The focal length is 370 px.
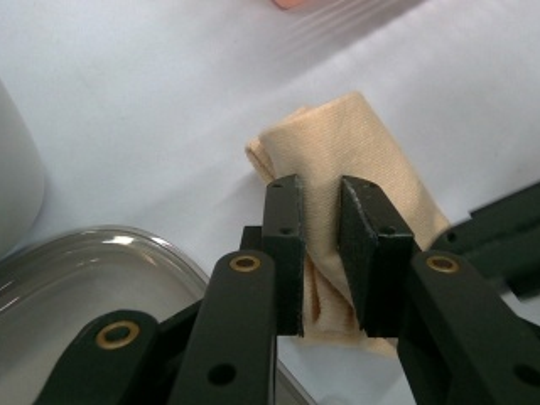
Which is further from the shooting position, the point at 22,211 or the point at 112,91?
the point at 112,91

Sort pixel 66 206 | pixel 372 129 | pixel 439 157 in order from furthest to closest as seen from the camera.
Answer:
pixel 439 157
pixel 66 206
pixel 372 129

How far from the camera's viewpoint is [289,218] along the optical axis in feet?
0.241

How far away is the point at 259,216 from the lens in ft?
0.442

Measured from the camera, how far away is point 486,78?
0.625 feet

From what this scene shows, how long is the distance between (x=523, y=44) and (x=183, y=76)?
19.8 centimetres

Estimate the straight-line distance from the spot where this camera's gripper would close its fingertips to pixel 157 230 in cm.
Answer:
5.4

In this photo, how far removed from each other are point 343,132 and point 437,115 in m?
0.104

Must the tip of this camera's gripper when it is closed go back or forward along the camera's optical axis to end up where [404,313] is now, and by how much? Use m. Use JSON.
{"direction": "back", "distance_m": 0.043}

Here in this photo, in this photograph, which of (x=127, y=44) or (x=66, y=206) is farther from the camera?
(x=127, y=44)

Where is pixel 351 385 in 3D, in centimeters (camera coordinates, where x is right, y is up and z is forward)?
(2.8, -6.1, 12.2)

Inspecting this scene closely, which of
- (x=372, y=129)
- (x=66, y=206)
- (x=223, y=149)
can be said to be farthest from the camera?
(x=223, y=149)

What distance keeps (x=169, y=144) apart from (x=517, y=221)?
0.374 ft

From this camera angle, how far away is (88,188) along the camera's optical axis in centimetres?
12.5

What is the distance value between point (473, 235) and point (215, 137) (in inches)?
3.74

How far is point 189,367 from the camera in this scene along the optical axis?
0.046 metres

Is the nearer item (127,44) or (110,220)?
(110,220)

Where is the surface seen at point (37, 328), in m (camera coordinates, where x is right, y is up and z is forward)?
(-0.066, -0.036, 0.106)

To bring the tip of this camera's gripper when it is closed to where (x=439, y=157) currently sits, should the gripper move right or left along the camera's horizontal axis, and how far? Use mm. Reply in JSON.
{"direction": "right", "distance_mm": 63}

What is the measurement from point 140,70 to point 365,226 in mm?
116

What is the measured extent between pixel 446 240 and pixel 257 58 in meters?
0.110

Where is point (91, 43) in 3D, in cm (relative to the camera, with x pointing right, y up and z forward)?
(-7.0, 6.2, 14.5)

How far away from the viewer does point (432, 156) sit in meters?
0.164

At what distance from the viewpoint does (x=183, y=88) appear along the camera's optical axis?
0.147 meters

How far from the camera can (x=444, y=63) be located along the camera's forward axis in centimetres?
18.7

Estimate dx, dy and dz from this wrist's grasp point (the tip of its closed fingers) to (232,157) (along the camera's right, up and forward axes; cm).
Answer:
(-2.8, 1.9, 3.0)

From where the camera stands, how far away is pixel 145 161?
0.437 feet
